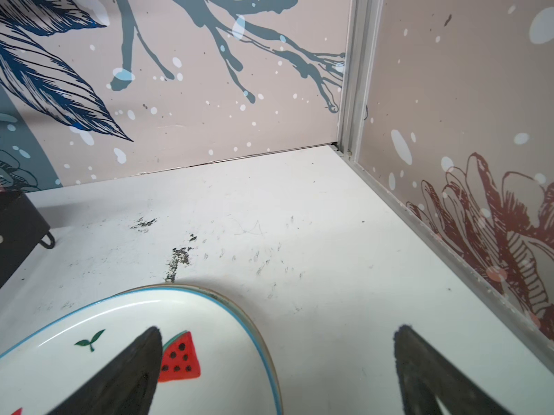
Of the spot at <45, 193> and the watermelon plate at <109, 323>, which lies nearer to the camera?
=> watermelon plate at <109, 323>
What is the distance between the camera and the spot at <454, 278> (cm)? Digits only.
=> 23.6
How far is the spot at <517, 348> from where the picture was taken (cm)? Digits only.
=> 18.6
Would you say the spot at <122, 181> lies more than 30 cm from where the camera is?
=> Yes.
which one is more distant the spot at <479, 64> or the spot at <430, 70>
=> spot at <430, 70>
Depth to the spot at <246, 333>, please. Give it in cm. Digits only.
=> 16.7
